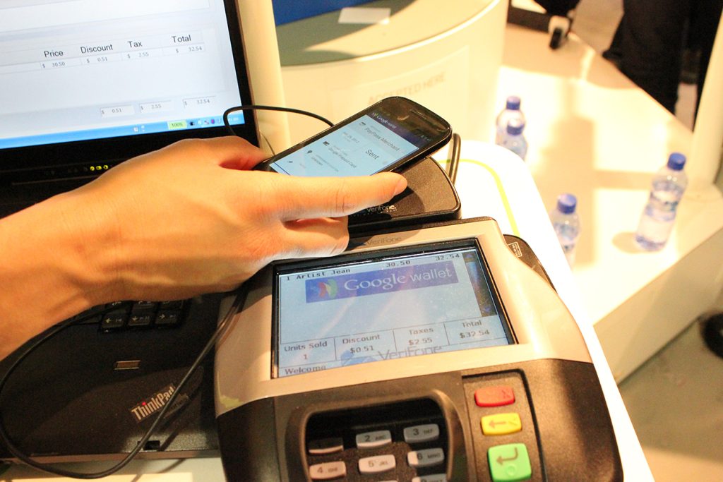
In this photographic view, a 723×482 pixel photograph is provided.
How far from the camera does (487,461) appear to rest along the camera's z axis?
0.32 m

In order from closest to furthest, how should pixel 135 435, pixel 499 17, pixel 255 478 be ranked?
pixel 255 478 < pixel 135 435 < pixel 499 17

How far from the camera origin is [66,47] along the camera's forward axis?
1.49ft

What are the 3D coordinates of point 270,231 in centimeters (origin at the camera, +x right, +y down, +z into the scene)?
(-6, -1, 40)

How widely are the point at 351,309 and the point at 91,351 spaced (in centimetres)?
21

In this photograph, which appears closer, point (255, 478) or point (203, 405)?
point (255, 478)

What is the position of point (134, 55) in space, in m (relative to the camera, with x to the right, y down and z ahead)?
(-0.18, -0.15, 0.46)

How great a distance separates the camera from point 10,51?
452 mm

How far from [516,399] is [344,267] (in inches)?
6.0

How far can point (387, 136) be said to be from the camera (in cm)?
48

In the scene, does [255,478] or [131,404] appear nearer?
[255,478]

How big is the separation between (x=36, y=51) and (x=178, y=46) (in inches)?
4.4

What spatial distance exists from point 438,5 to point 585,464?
0.63m

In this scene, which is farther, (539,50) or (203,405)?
(539,50)

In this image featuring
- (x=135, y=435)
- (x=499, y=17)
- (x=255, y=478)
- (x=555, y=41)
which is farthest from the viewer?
(x=555, y=41)

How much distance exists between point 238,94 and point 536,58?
98cm

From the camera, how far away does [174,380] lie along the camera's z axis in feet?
1.37

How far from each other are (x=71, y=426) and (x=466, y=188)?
0.39 meters

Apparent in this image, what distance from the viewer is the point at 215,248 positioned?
15.8 inches

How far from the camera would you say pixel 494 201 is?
55 centimetres

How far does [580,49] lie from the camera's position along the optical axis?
4.21ft

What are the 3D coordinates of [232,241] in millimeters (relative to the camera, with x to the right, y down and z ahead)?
(-89, 0, 398)

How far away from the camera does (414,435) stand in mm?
338
